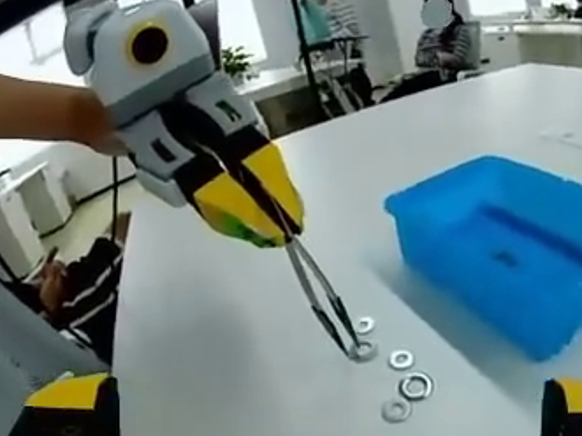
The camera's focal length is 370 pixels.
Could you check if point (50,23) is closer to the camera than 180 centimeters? no
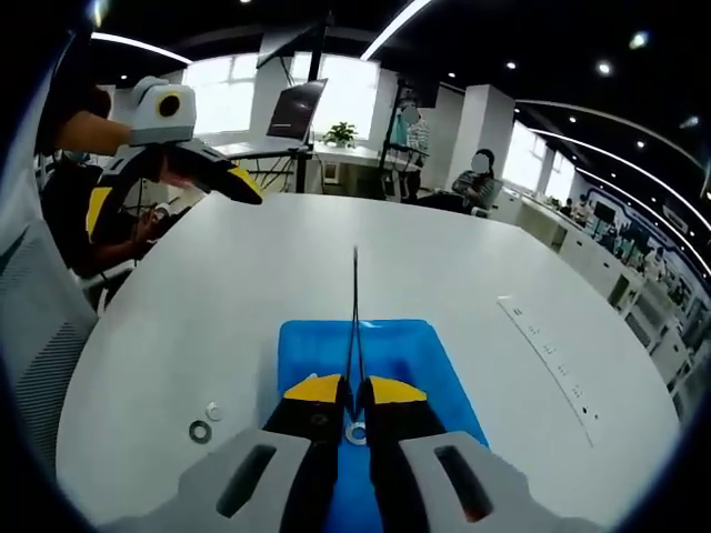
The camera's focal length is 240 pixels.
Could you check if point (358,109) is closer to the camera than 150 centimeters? no
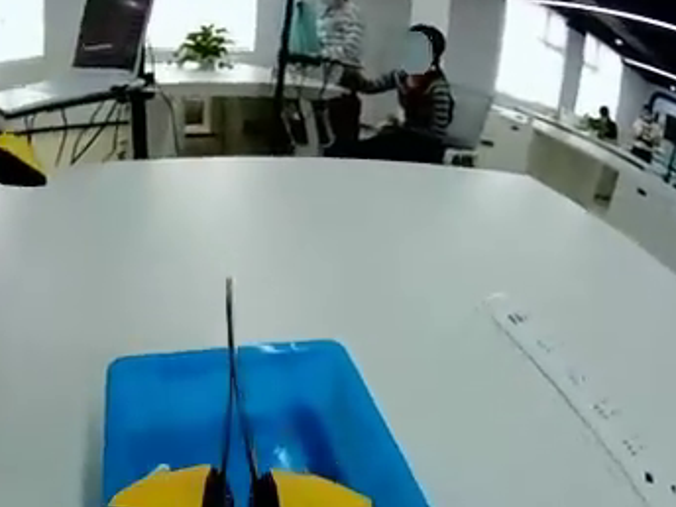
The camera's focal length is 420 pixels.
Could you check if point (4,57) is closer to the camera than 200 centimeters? no
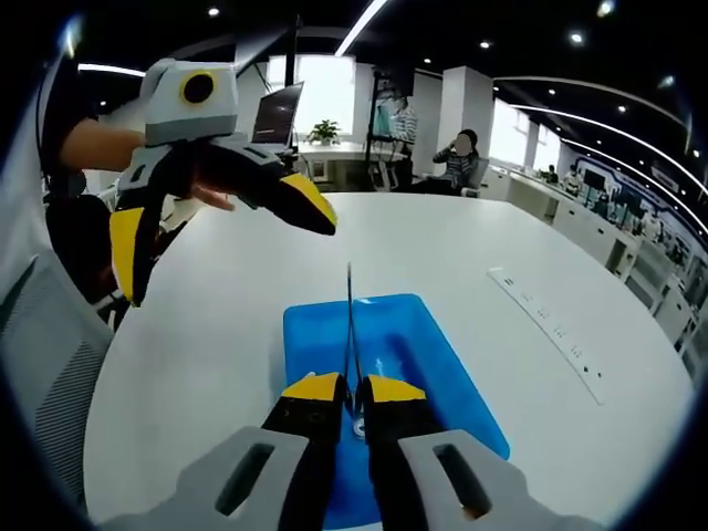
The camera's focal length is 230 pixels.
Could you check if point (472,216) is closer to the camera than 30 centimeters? no
